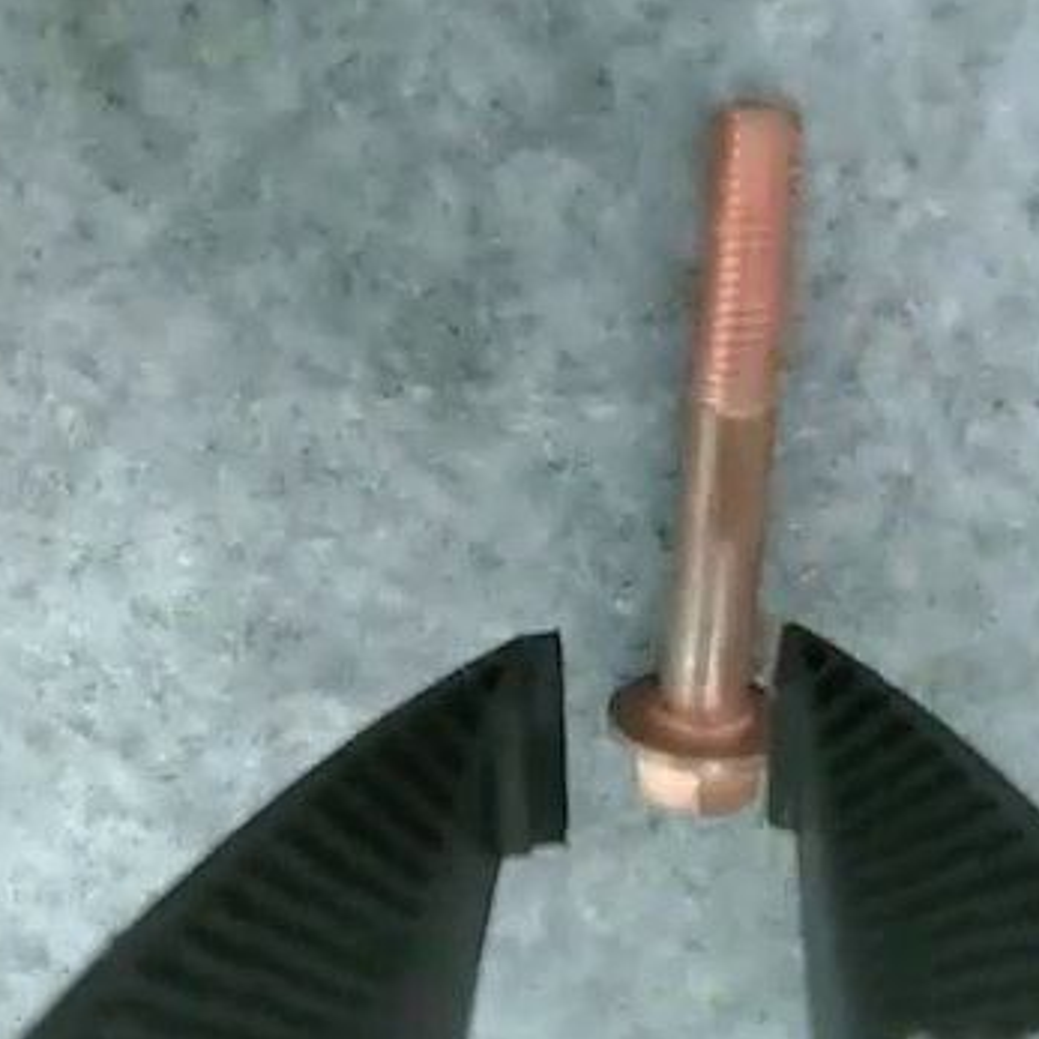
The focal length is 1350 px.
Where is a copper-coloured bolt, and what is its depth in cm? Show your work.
Position in the image: (714, 414)
Edge pixels: (684, 806), (725, 106)
Size in the image = √((725 - 684)² + (806 - 106)²) = 701 px
Physical size ≈ 7.5 cm
Distance from the camera = focal length · physical size / size in the image = 1350 · 7.5 / 701 = 14.4 cm
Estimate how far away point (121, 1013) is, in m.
0.081
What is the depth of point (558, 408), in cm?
14.8
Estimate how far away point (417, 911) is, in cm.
9.6
